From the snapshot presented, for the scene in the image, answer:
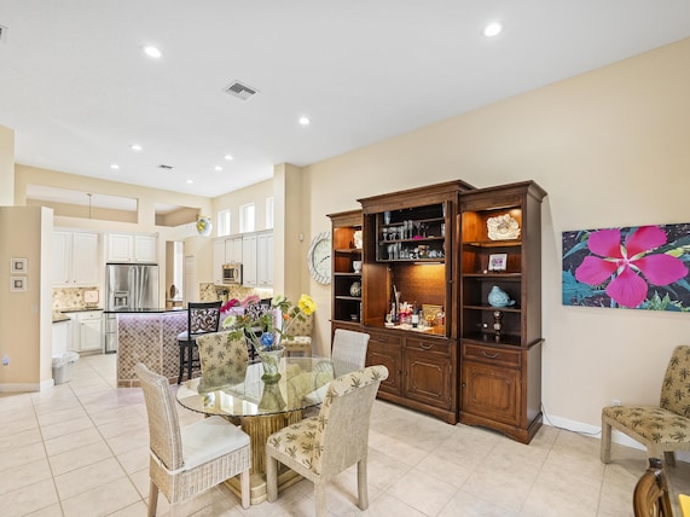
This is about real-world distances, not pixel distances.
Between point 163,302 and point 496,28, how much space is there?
26.7 feet

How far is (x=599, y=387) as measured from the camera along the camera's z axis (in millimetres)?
3086

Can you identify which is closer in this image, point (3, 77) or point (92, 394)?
point (3, 77)

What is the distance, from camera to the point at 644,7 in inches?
95.4

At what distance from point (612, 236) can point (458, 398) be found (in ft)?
6.87

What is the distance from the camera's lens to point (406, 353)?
3.83 meters

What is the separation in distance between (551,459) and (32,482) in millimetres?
4019

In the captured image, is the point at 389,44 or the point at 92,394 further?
the point at 92,394

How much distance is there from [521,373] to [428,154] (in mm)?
2798

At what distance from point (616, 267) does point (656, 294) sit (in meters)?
0.35

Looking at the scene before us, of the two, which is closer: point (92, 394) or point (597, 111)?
point (597, 111)

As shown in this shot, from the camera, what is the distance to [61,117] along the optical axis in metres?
4.43

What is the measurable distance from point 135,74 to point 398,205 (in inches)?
115

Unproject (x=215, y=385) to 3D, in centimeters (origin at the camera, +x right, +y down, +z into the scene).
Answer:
(-101, 100, 275)

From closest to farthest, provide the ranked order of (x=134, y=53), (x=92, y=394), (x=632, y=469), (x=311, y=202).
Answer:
(x=632, y=469), (x=134, y=53), (x=92, y=394), (x=311, y=202)

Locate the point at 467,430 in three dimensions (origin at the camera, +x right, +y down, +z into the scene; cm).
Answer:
(120, 169, 332)

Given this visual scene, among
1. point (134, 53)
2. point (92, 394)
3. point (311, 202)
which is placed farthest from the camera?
point (311, 202)

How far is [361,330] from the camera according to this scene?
4287 millimetres

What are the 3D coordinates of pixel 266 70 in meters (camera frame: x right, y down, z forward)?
(-0.74, -1.78, 3.31)

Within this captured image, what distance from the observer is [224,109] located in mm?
4089

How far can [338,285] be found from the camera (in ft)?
16.4

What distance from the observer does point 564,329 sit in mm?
3281

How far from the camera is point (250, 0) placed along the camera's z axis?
8.03 ft
